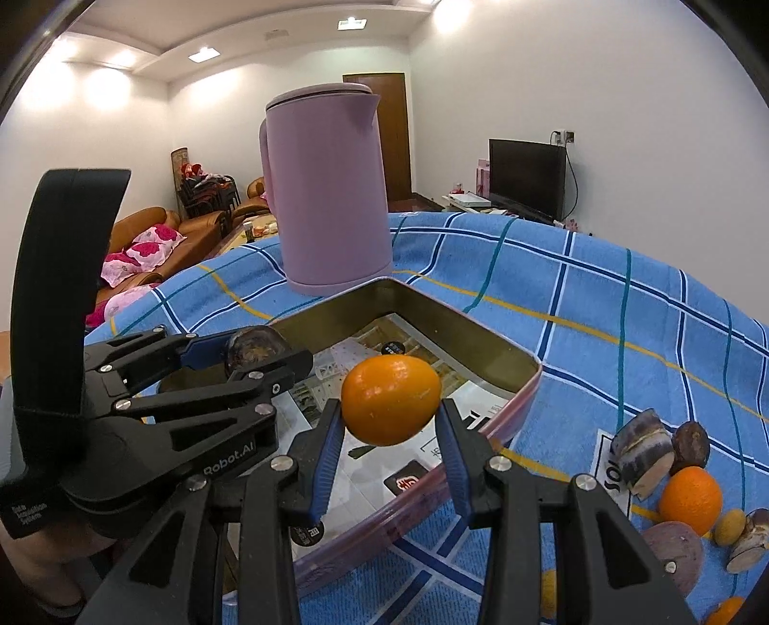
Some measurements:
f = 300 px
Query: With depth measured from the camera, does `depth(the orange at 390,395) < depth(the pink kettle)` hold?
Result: yes
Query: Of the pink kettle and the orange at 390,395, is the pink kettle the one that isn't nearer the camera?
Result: yes
